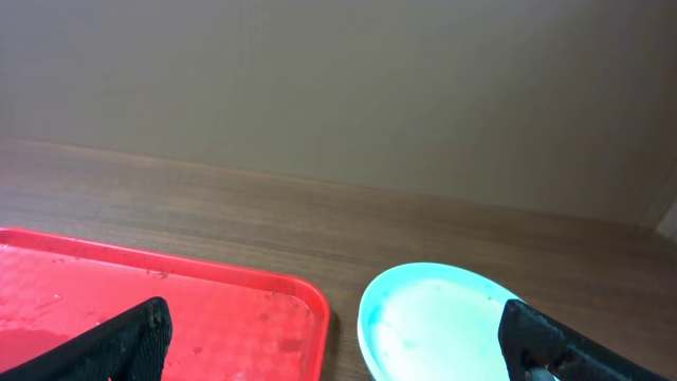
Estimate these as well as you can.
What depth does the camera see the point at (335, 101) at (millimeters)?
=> Maybe 566 mm.
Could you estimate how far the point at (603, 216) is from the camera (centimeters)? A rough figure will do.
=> The point at (603, 216) sits about 62 cm away.
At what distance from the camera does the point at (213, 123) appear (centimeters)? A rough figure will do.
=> 60 cm, roughly.
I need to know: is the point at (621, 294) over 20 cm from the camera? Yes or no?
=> yes
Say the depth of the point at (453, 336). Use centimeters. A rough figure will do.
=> Approximately 33 cm.
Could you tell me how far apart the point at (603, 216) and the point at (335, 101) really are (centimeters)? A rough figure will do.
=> Straight line: 53 cm.
